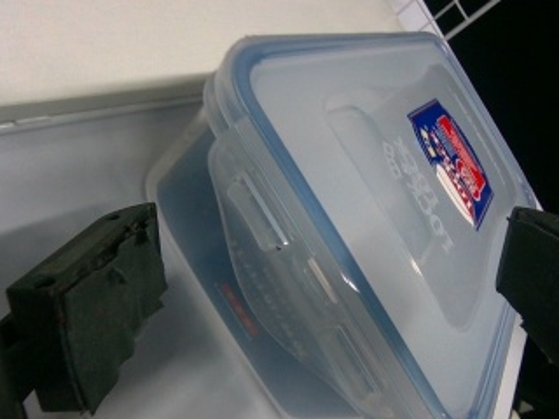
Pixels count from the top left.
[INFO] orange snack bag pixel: Not in view.
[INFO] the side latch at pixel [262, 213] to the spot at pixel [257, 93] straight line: 30 mm.
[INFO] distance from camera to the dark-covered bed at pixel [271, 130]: Dark-covered bed not visible.
